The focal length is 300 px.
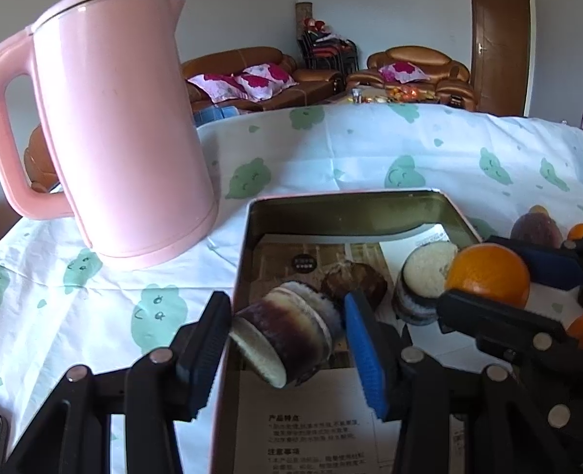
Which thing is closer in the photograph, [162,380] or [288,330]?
[162,380]

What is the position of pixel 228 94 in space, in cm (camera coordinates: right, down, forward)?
(-49.2, -110.6, 207.3)

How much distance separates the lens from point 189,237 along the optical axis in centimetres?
24.4

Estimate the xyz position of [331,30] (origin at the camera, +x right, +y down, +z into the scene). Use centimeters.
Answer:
(60.0, -302.2, 356.0)

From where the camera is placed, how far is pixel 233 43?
9.100ft

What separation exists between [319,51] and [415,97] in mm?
2237

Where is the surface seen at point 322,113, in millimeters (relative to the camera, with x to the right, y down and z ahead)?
(39, -155, 346)

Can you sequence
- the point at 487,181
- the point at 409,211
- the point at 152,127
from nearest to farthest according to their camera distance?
the point at 152,127 → the point at 409,211 → the point at 487,181

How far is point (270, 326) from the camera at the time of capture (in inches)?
4.02

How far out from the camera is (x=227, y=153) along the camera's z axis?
0.332 metres

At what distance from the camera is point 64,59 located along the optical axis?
0.128 meters

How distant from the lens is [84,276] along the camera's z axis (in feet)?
0.721

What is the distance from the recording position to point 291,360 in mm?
99

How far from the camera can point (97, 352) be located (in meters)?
0.160

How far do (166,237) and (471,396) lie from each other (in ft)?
0.757

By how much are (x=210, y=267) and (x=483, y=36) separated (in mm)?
4467

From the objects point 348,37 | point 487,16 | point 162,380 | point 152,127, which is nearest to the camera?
point 162,380

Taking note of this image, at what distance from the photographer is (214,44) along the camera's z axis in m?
2.569

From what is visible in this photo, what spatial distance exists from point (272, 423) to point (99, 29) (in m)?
0.258

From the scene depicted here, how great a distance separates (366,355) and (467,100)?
343.8cm

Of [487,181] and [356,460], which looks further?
[487,181]

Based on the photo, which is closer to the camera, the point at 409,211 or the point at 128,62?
the point at 128,62

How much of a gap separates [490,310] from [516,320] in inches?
0.44
